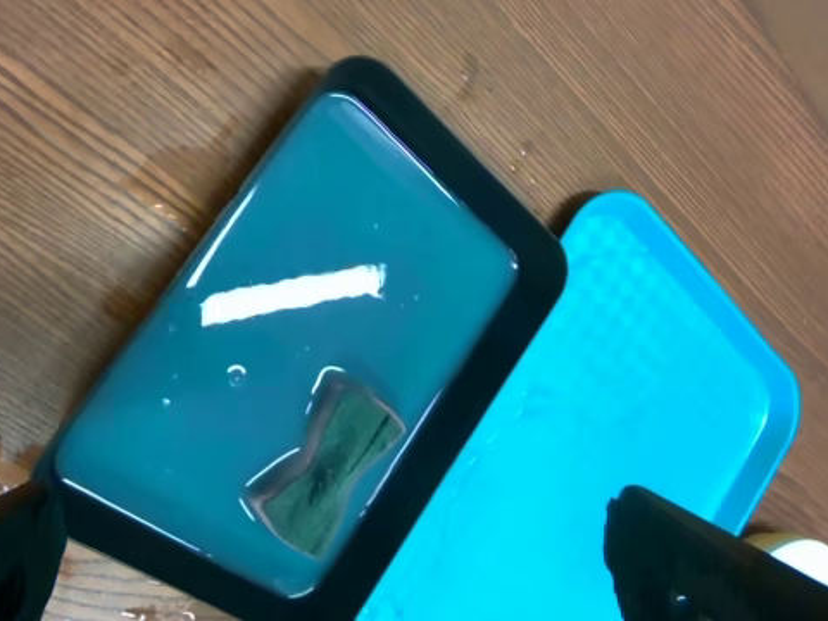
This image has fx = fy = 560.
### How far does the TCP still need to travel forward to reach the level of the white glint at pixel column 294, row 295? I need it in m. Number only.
0.212

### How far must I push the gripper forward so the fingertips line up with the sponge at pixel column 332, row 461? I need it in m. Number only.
0.168

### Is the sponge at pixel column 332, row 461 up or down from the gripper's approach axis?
down

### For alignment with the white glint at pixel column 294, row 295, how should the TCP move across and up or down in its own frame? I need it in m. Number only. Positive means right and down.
(-0.024, 0.057)

